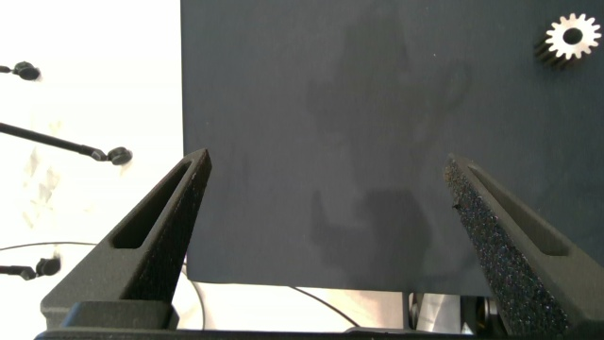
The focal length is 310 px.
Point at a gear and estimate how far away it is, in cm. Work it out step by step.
Location: (569, 41)
Edge pixels: (552, 25), (583, 53)
Size in the image = √((583 − 552)² + (53 − 25)²) = 42 px
Physical size ≈ 3.6 cm
Distance = focal length × physical size / size in the image = 310 × 3.6 / 42 = 26.6 cm
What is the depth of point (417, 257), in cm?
32.9
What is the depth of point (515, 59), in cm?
30.8
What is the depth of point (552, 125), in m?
0.299
